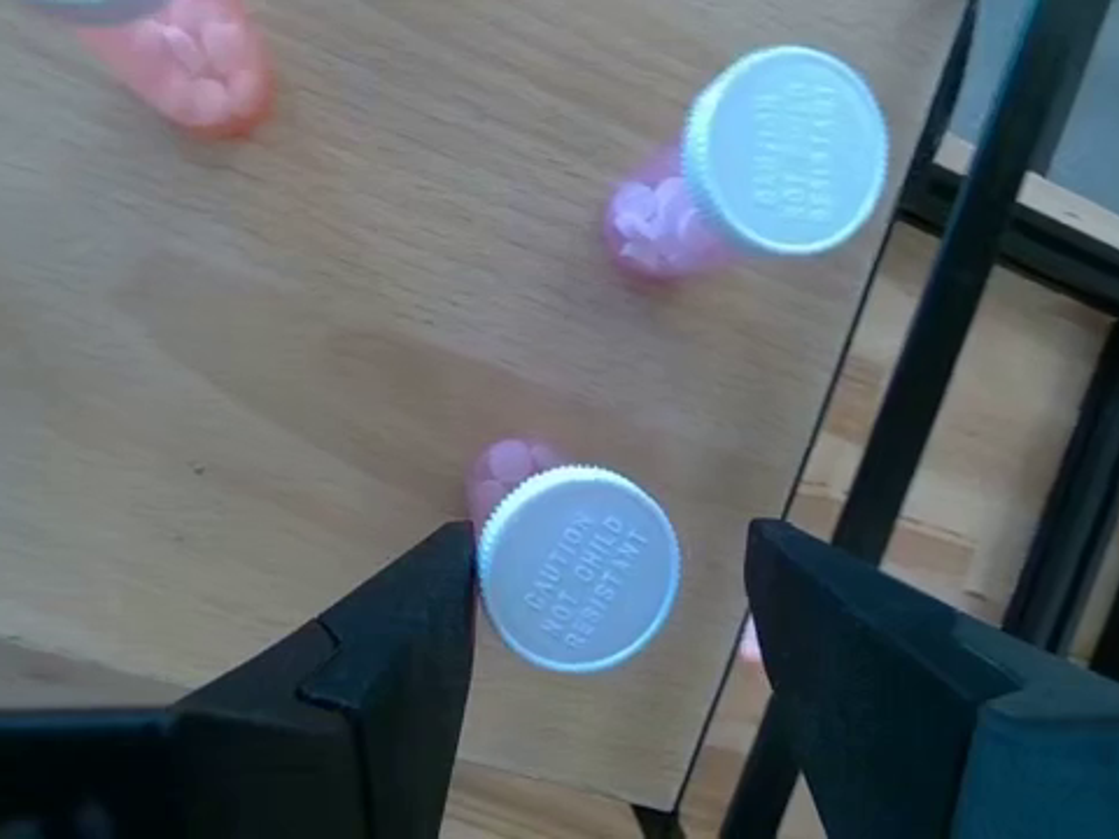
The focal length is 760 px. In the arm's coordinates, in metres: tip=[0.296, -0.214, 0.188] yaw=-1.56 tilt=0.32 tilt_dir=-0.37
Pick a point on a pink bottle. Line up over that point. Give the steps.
Pink bottle: at (576, 567)
Going straight down, the gripper lands at: (626, 547)
Gap right in the picture ≈ -0.009 m
Gap up in the picture ≈ 0.000 m
Picture right, in the arm's axes = (cos(yaw), sin(yaw)) = (cos(-1.56), sin(-1.56)) = (0.011, -1.000)
Picture up, in the arm's axes = (-sin(yaw), cos(yaw)) = (1.000, 0.011)
Move = gap right * picture right + gap up * picture up = -0.009 * (0.011, -1.000) + 0.000 * (1.000, 0.011) = (0.000, 0.009) m
Target = tip + move = (0.296, -0.214) + (0.000, 0.009) = (0.296, -0.205) m
Length of the move = sqrt(0.000^2 + 0.009^2) = 0.009 m
Already lined up (within 0.02 m)? 0.009 < 0.02, so yes
